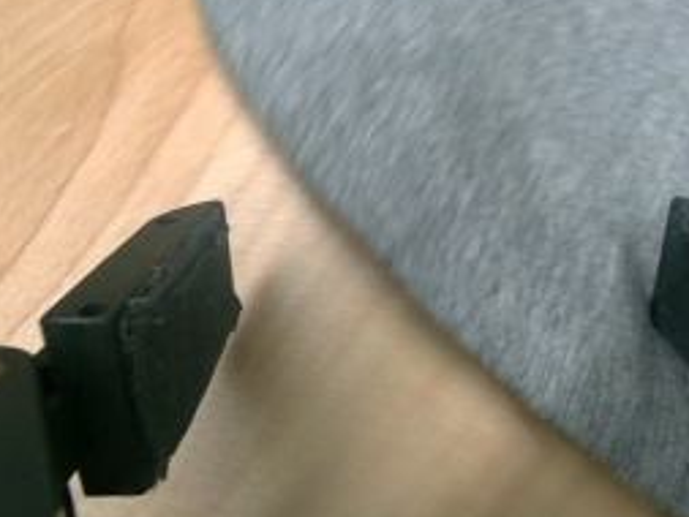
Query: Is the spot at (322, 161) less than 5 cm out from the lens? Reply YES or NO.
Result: NO
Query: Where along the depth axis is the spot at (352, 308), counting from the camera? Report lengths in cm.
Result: about 10.5 cm
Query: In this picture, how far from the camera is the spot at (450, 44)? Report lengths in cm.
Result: about 12.1 cm
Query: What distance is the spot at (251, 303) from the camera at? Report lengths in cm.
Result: about 10.7 cm
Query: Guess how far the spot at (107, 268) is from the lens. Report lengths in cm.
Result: about 7.6 cm
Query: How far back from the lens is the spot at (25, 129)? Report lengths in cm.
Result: about 12.2 cm
